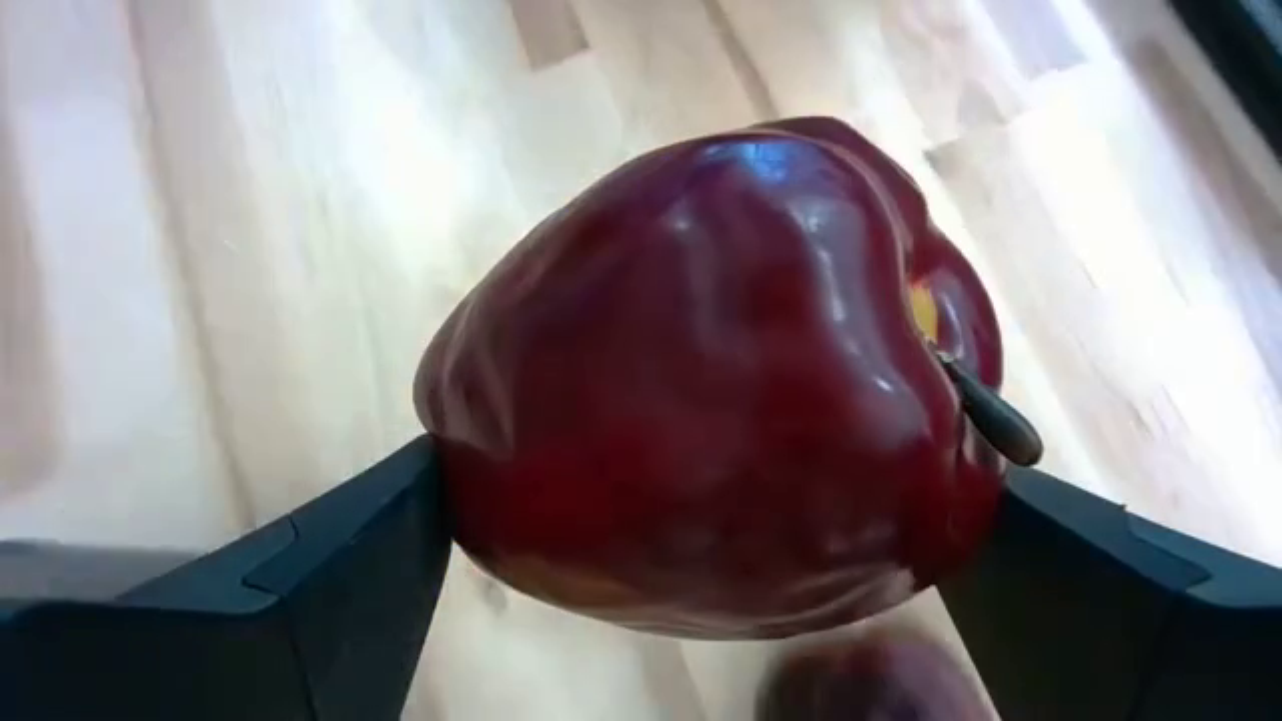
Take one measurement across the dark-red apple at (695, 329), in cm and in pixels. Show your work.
Actual size ≈ 6.3 cm
Endpoints: (643, 157), (790, 636)
Size in pixels = √((790 - 643)² + (636 - 157)²) = 501 px
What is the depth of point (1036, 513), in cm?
7.6
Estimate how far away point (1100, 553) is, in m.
0.07
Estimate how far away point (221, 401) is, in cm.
22.7
